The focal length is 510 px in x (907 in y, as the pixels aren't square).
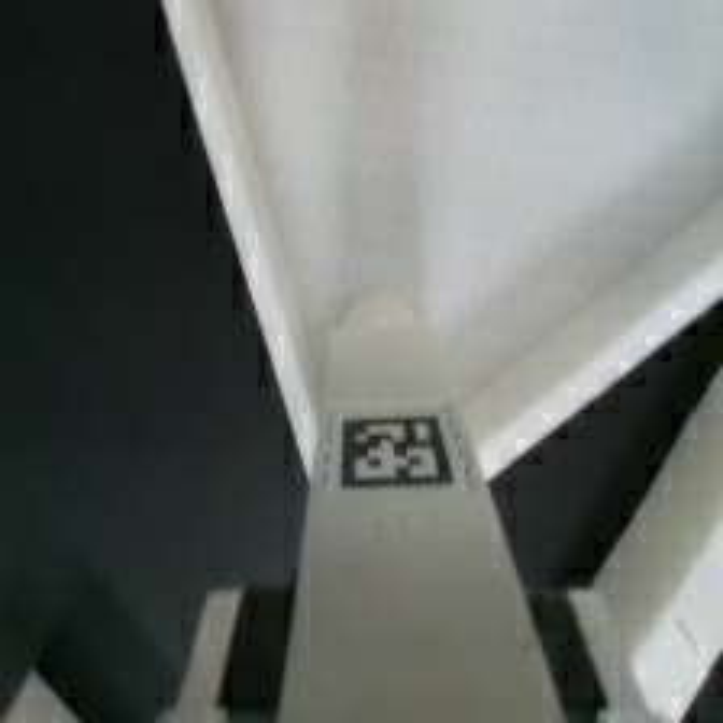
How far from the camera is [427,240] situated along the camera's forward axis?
175mm

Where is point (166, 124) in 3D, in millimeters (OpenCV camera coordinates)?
(-66, -43, 168)

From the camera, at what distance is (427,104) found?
0.169 meters

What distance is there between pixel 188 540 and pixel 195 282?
55 millimetres

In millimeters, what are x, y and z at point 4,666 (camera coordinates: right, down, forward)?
(-140, 68, 196)

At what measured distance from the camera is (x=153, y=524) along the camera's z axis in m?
0.189

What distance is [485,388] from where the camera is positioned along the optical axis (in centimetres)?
18.2

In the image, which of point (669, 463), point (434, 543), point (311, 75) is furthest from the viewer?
point (669, 463)

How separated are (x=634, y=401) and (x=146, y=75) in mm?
180

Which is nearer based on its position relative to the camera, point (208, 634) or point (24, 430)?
point (208, 634)

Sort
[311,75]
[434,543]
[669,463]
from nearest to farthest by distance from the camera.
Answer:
[434,543]
[311,75]
[669,463]

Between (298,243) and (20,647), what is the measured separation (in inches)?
5.50

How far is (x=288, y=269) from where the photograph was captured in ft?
0.573

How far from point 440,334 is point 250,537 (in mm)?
82

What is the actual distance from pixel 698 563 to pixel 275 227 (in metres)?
0.151

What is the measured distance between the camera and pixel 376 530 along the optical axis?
0.076 meters

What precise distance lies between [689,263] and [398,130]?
9.9cm

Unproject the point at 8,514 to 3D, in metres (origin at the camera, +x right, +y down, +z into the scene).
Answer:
(-0.132, 0.033, 0.187)

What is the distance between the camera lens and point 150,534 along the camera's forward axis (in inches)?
7.46

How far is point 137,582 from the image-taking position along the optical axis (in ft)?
0.630

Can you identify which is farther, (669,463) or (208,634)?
(669,463)

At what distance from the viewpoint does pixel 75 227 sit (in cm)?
17.3

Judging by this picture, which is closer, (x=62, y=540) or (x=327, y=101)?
(x=327, y=101)
